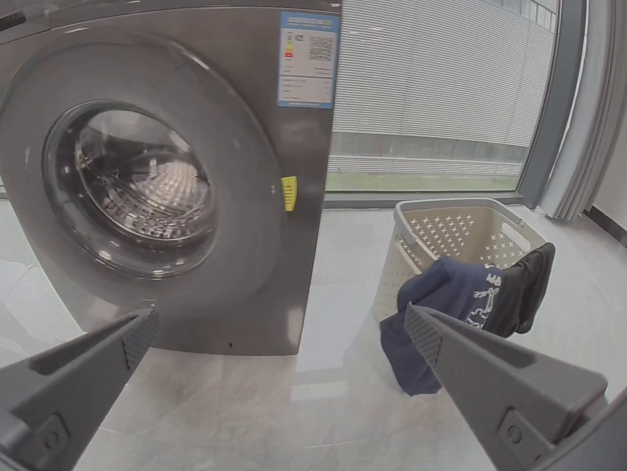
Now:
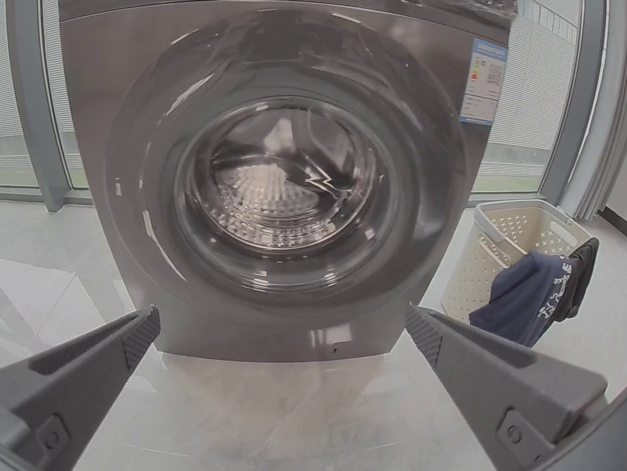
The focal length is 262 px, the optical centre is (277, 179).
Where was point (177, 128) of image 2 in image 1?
[41, 132]
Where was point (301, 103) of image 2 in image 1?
[117, 104]
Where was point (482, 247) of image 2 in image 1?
[399, 250]
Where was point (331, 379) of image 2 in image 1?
[232, 374]
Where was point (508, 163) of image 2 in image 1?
[479, 159]
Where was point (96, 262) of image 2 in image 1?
hidden
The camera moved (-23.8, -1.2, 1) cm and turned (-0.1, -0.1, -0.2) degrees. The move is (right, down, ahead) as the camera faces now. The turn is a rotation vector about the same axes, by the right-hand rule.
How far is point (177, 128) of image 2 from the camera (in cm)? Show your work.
Match in image 1: (41, 132)
Lens distortion: too large to triangulate
Estimated depth ≈ 30.3 cm
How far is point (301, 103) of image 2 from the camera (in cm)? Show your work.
Match in image 1: (117, 104)
Lens distortion: too large to triangulate
Estimated depth ≈ 29.8 cm
